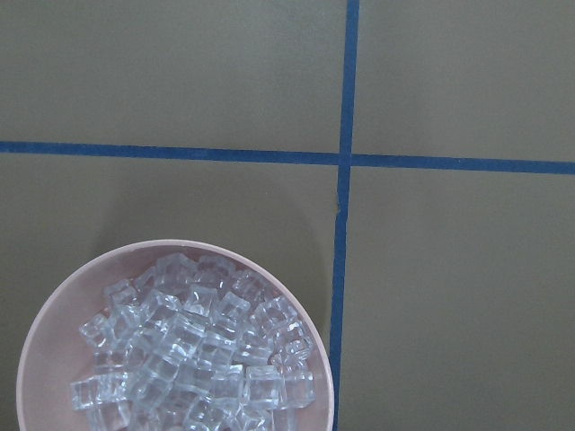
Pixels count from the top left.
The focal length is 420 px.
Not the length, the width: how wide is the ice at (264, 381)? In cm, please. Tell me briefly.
In reality, the ice at (264, 381) is 2.6 cm wide.

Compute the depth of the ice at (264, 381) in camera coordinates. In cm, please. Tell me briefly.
From the lens, the ice at (264, 381) is about 29.0 cm away.

